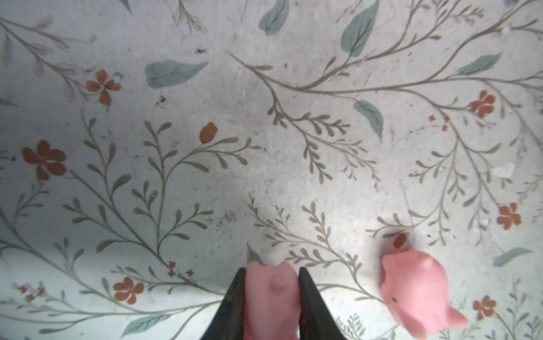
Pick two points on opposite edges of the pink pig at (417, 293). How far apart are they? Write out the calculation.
Physical span ≈ 3.5 cm
Opposite edges: (388, 308), (447, 280)
Apparent span = √((447 − 388)² + (308 − 280)²) = 65 px
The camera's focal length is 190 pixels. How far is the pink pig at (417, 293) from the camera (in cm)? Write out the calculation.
Distance from the camera = focal length × physical span ÷ apparent span = 190 × 3.5 ÷ 65 = 10.2 cm
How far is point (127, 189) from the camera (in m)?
0.103
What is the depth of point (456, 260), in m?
0.129
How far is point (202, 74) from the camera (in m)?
0.099
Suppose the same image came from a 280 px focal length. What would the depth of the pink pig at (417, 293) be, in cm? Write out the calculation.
Distance from the camera = focal length × physical span ÷ apparent span = 280 × 3.5 ÷ 65 = 15.1 cm
